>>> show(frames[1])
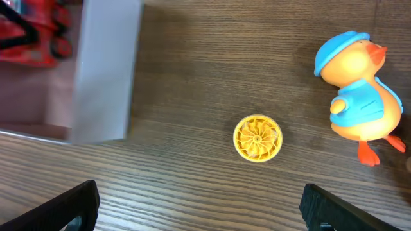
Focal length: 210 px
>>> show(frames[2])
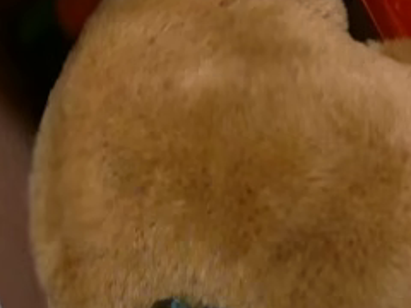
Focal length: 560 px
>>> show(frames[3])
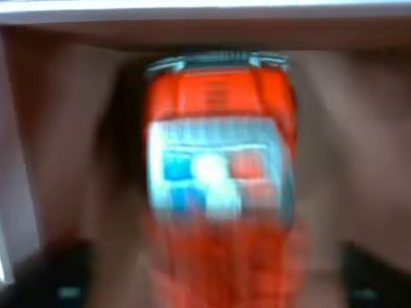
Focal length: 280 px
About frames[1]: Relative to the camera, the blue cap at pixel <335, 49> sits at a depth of 19.2cm.
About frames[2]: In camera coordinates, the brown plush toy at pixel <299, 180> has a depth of 8.0cm.
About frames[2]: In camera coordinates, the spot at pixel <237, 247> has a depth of 7.9cm.
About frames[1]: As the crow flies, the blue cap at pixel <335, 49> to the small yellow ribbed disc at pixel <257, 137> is 11.2cm.
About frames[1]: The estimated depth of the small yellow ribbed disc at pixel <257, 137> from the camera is 22.1cm.
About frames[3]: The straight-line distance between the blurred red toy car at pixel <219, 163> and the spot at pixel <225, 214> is 1.8cm.
